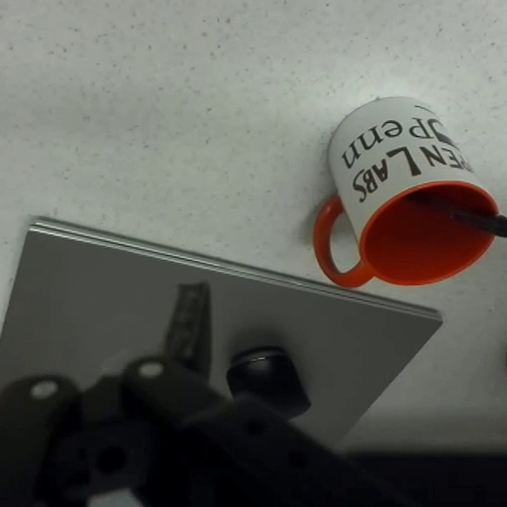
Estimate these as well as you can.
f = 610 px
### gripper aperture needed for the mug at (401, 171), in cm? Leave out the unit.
9.4

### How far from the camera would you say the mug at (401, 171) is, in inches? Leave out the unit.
13.9

